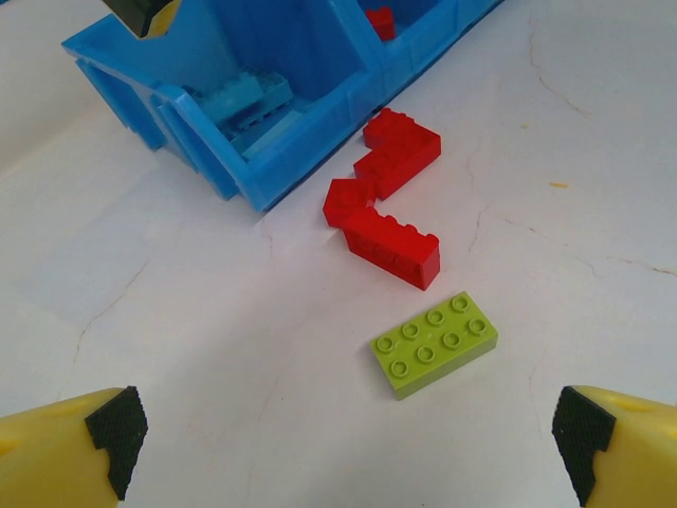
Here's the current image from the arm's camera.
Input: Need depth of the surface at <630, 414> from the camera. [cm] Just the number.
Output: 7.4
Input: Can you tell me which is farther away, the surface at <520, 61> or the surface at <80, 378>?
Output: surface at <520, 61>
Input: From the camera, how far is the surface at <43, 36>? [cm] Just the number.
Output: 47.4
Input: Less than 20 cm from the camera: is that where the surface at <229, 354> is?
Output: no
